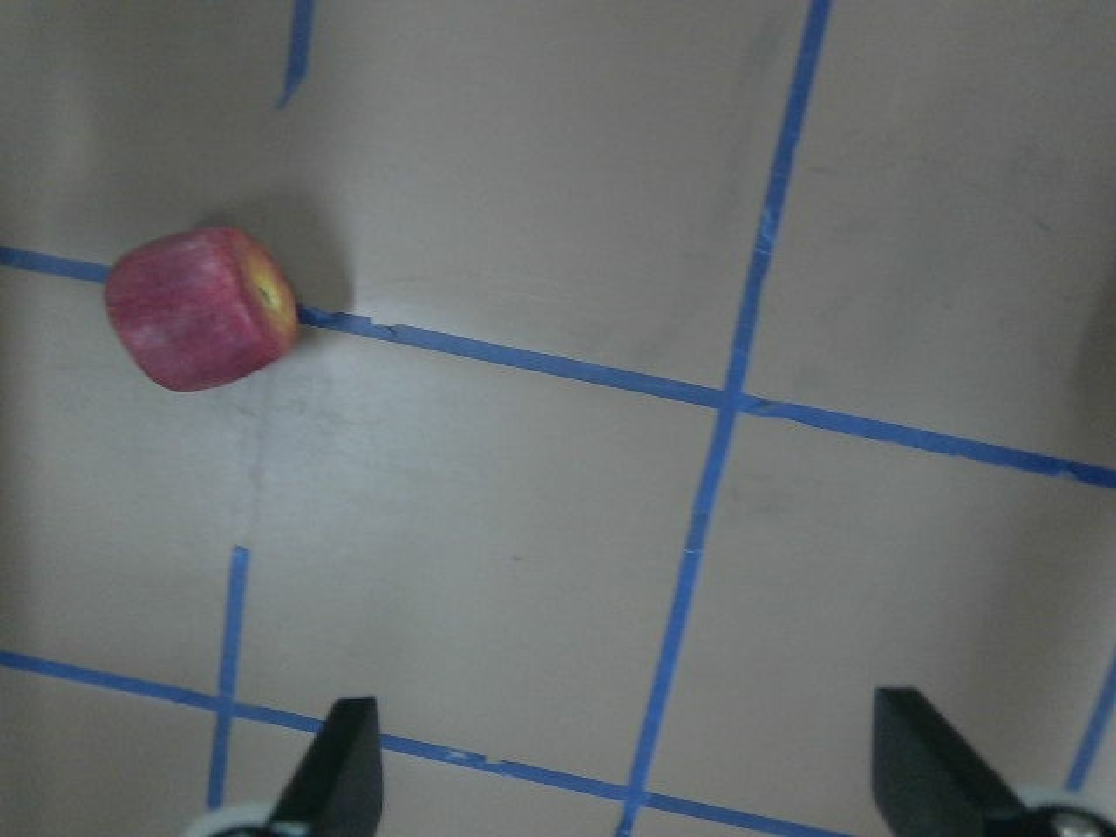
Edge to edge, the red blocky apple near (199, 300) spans 77 mm.
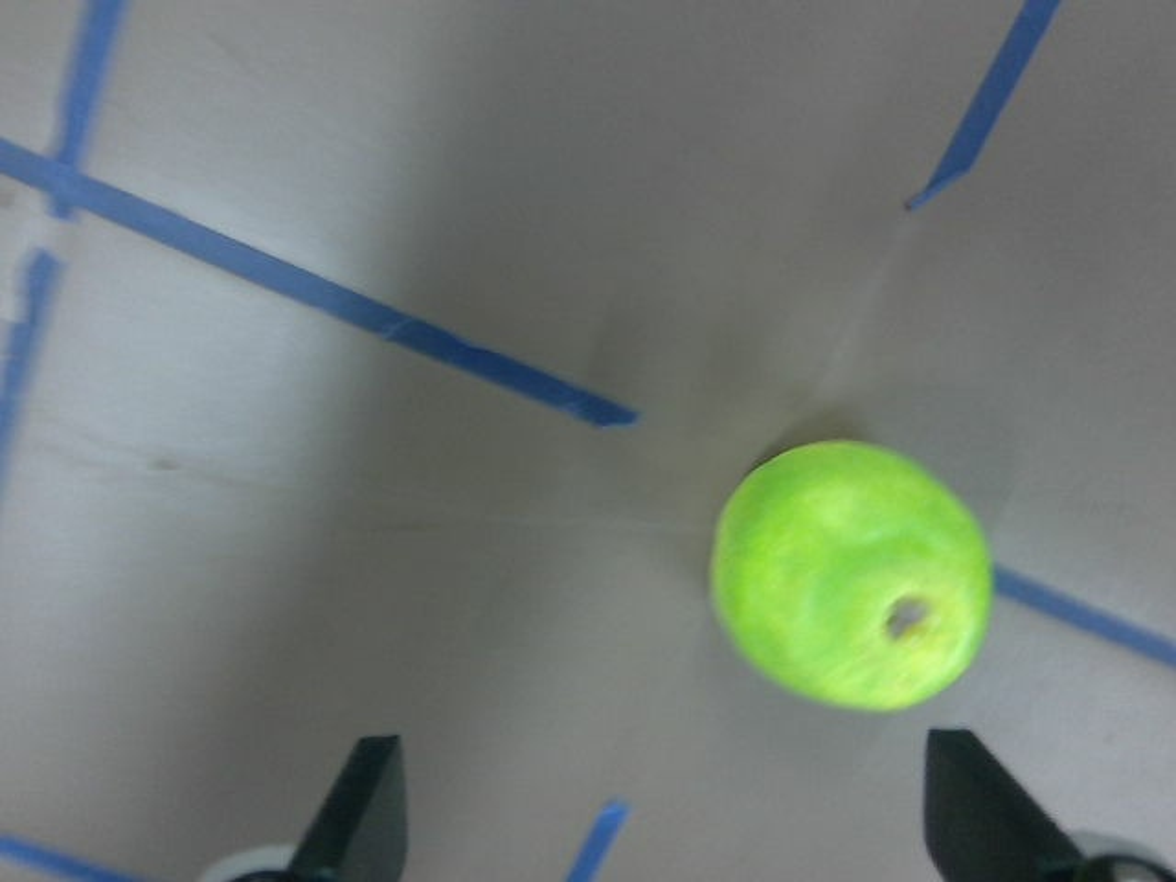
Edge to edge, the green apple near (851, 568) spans 82 mm.
